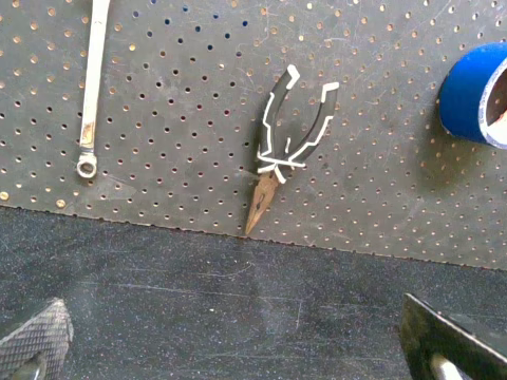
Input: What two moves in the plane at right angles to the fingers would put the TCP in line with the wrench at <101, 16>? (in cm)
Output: left by 11.7, then up by 7.8
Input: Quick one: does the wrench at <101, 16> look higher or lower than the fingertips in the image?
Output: higher
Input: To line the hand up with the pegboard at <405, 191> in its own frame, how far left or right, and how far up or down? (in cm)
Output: right by 18.0, then down by 9.4
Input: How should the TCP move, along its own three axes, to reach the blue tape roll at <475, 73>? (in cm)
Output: right by 20.9, then up by 3.3, then forward by 26.4
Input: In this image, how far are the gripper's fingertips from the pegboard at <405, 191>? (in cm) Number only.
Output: 34.3
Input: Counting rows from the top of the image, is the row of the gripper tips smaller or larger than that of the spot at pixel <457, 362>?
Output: smaller
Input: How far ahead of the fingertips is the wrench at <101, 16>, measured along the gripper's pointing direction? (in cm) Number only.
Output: 23.7
